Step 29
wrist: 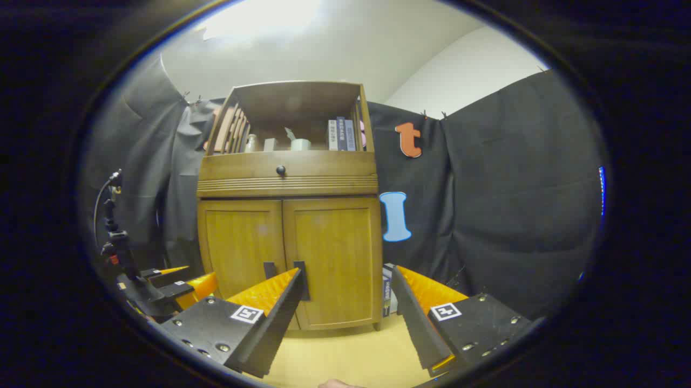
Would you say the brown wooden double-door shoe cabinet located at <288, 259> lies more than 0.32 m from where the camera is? yes
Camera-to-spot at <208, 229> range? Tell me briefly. 0.368 m, roughly.
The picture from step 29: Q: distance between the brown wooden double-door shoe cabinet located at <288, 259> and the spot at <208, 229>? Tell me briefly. About 0.255 m apart.
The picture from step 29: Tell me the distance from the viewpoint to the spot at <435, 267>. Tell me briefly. About 0.945 m from the camera.
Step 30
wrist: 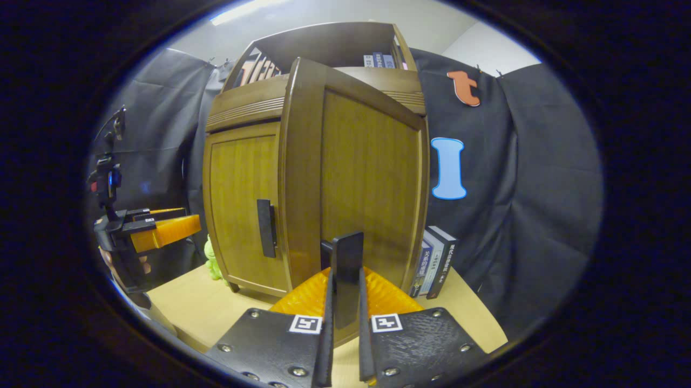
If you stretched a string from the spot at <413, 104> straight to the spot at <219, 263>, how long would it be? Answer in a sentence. That's roughly 0.694 m.
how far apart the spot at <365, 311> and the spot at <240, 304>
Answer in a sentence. They're about 0.573 m apart.
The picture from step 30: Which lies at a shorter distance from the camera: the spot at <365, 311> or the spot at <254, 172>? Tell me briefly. Should be the spot at <365, 311>.
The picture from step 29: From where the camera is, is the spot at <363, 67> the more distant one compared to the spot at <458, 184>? yes
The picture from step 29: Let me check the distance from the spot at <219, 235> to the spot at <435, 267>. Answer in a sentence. It comes to 1.170 m.
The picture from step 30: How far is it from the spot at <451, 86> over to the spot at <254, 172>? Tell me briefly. roughly 0.992 m
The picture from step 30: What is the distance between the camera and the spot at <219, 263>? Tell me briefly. Roughly 0.390 m from the viewpoint.
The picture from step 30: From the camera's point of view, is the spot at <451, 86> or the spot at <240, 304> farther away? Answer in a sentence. The spot at <451, 86> is farther.
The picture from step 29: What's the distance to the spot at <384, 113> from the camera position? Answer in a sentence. That's 1.032 m.
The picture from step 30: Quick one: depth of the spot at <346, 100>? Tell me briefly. Roughly 0.184 m.
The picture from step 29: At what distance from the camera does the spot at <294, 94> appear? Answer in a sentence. It's 0.629 m away.
